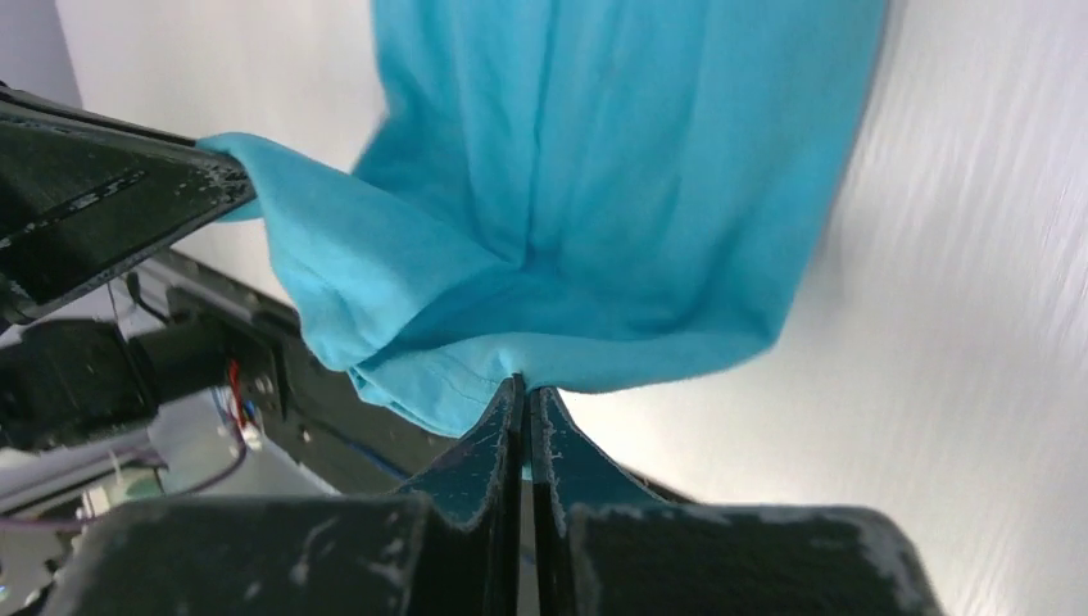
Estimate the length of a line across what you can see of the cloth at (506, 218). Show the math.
True span ≈ 20.9 cm
Edge pixels: (225, 218), (825, 218)
Span in pixels = 825 - 225 = 600 px
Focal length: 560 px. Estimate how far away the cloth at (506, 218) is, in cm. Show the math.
Distance from the camera = focal length × true span / span in pixels = 560 × 20.9 / 600 = 19.5 cm
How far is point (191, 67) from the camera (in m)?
0.390
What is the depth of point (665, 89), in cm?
18.7
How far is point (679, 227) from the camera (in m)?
0.193
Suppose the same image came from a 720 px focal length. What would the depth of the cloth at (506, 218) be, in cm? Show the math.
Distance from the camera = focal length × true span / span in pixels = 720 × 20.9 / 600 = 25.1 cm
